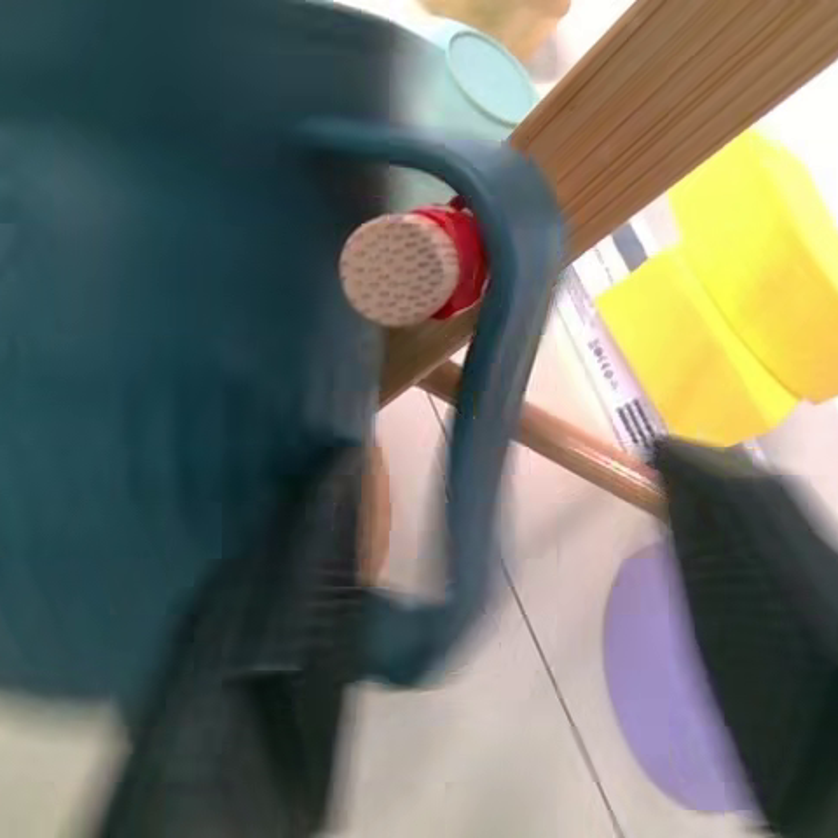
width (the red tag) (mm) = 12
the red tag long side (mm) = 17
